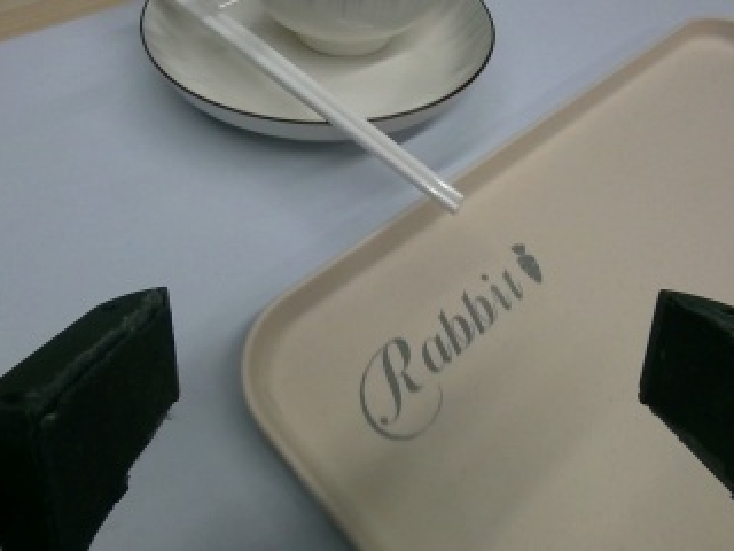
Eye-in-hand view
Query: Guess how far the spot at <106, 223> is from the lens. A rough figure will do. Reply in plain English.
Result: That's 216 mm.
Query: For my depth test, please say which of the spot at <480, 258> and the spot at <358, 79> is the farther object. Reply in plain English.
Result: The more distant is the spot at <358, 79>.
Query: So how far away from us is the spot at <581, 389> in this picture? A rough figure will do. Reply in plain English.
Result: The depth is 185 mm.
